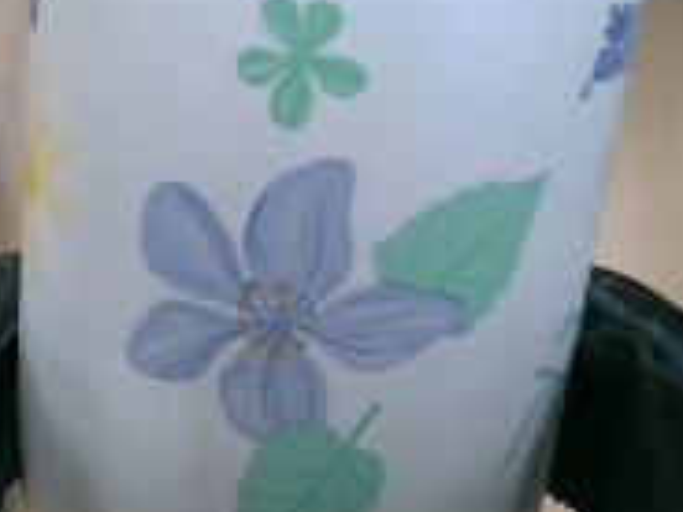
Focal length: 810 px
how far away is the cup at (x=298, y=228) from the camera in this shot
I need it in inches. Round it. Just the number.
2
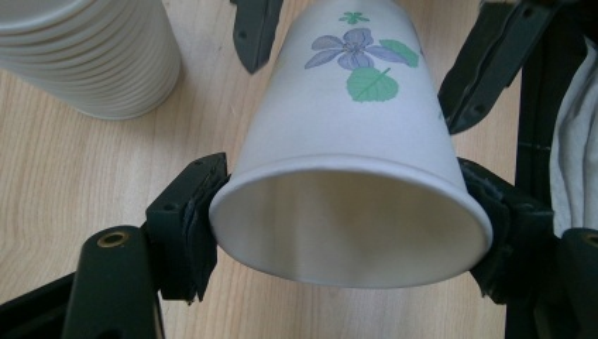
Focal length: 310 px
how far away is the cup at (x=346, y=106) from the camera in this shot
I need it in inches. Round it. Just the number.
2
